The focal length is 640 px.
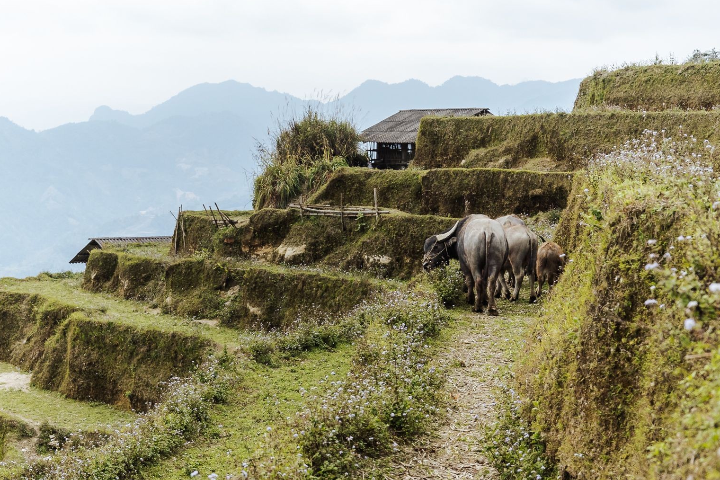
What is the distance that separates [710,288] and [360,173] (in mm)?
25278

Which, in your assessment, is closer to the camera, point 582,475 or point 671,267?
point 671,267

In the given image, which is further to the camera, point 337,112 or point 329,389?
point 337,112

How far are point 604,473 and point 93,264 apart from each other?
30937mm

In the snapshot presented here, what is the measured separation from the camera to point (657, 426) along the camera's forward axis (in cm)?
496

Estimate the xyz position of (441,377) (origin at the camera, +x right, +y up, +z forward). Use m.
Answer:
(1.28, -2.17, 10.22)

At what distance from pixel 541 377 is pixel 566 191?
16557 millimetres

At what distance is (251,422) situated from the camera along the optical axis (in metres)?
11.8

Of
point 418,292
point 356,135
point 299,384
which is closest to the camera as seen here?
point 299,384

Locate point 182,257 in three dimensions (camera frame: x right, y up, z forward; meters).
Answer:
(-8.26, -0.80, 29.36)

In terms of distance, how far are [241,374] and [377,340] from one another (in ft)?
13.4

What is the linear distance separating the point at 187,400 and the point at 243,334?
10449 mm

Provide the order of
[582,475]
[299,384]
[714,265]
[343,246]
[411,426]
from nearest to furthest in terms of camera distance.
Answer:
[714,265]
[582,475]
[411,426]
[299,384]
[343,246]

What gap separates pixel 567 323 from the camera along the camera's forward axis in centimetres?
730

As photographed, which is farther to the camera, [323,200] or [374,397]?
[323,200]

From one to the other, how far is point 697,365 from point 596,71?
94.0 feet

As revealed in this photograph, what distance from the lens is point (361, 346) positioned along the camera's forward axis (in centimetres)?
1205

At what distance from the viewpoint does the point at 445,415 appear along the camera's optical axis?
908 centimetres

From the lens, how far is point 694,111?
23150mm

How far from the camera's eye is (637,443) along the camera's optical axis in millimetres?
5251

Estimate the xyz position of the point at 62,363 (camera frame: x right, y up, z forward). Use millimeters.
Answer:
(-11762, -4872, 24755)

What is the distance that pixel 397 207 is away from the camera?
2729cm

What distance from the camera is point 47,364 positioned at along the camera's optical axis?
25.1 metres
